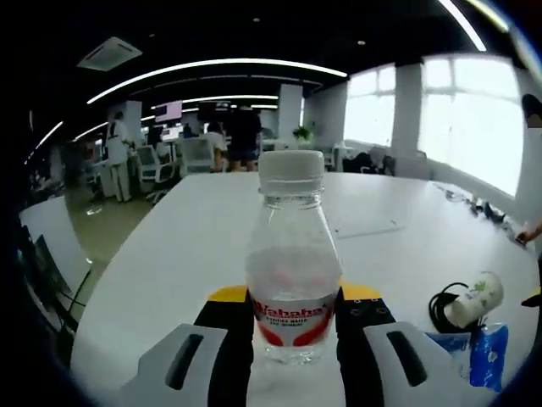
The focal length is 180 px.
Depth of the spot at 235,223 from the viewer?
=> 41.3 cm
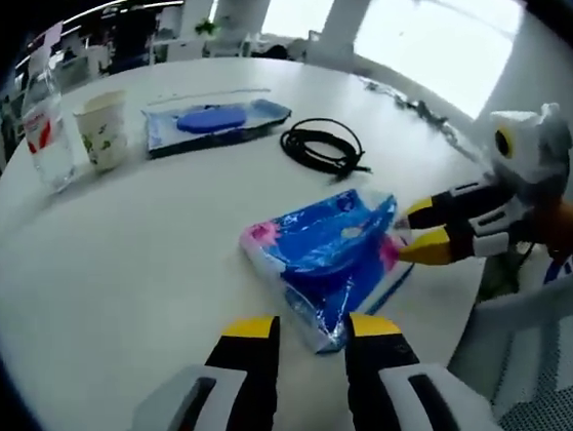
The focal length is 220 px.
Depth of the blue packet at 325,259 from the viewer?
=> 14.4 cm
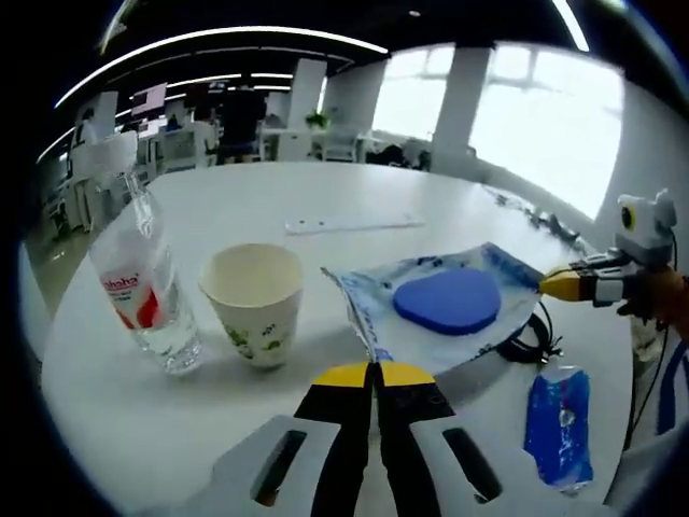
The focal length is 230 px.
Depth of the white table at 215,430 from the viewer?
=> 10.2 cm
